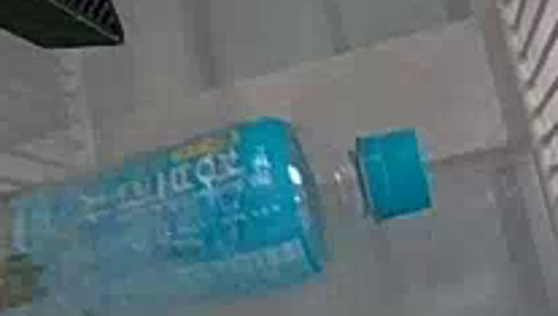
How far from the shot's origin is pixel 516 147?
34.8 cm

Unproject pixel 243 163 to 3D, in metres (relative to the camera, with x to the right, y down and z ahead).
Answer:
(-0.011, 0.002, 0.196)

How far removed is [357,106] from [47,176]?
210mm

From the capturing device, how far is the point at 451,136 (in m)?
0.357

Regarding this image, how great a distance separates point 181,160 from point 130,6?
270mm

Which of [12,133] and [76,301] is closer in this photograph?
[76,301]

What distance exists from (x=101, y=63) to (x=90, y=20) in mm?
285

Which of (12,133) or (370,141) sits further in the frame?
(12,133)

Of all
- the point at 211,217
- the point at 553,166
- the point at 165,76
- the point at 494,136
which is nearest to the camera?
the point at 211,217

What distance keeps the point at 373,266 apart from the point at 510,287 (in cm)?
8.6

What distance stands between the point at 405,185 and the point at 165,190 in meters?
0.081

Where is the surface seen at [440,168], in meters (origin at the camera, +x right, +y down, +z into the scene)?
(0.103, 0.007, 0.366)

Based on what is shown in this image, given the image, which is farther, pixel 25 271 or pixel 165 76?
pixel 165 76

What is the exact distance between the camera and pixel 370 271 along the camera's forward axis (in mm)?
369

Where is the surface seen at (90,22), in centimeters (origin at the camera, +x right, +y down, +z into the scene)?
(-5.0, -3.5, 16.4)

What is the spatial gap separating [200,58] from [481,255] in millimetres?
233

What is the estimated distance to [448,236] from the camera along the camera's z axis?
0.360m

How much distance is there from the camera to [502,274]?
13.72 inches

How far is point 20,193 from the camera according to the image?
0.757 ft

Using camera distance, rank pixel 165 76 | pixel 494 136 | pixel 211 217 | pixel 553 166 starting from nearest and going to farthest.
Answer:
pixel 211 217
pixel 553 166
pixel 494 136
pixel 165 76

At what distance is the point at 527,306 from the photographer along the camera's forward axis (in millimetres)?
341

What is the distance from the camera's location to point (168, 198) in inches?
7.87

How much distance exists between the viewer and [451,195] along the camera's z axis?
1.195ft
